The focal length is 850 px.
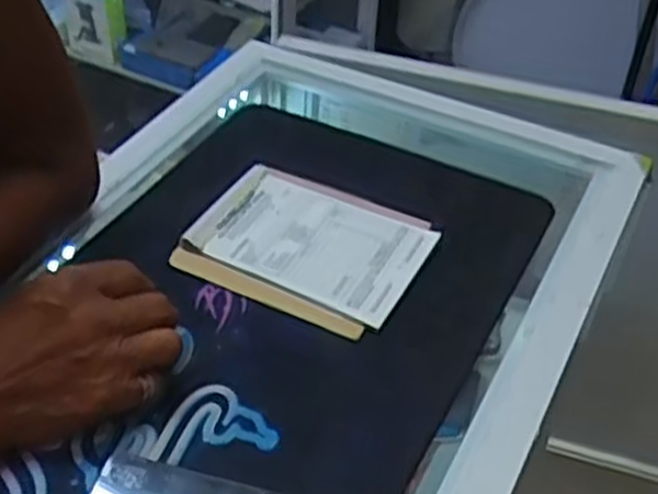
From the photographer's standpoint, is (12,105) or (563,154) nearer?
(12,105)

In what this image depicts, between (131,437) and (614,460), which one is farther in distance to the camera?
(614,460)

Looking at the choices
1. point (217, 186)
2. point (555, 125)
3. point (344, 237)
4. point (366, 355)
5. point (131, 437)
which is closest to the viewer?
point (131, 437)

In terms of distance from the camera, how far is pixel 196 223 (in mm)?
657

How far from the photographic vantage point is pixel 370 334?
0.588 metres

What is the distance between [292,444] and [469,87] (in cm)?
45.5

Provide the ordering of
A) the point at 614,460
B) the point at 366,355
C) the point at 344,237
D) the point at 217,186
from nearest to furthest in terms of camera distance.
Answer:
the point at 366,355 < the point at 344,237 < the point at 217,186 < the point at 614,460

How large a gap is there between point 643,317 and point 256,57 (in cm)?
52.2

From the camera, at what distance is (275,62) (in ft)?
2.898

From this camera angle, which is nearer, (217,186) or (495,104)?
(217,186)

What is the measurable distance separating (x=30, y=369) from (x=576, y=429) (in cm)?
80.8

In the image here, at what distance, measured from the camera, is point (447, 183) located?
0.721m

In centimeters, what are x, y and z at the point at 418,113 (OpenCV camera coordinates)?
(8.6, -12.8, 82.3)

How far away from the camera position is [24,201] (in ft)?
2.019

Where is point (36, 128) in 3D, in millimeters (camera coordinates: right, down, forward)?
(-205, -83, 591)

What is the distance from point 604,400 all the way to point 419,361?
58.4cm

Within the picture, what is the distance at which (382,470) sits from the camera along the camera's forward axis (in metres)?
0.508

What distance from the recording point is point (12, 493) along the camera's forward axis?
48.6 centimetres

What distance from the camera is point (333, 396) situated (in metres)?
0.543

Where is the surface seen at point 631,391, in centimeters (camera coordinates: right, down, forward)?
(36.9, 17.6, 105.4)

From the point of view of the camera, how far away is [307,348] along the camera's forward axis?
576 millimetres

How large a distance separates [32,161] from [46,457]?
21.4 centimetres
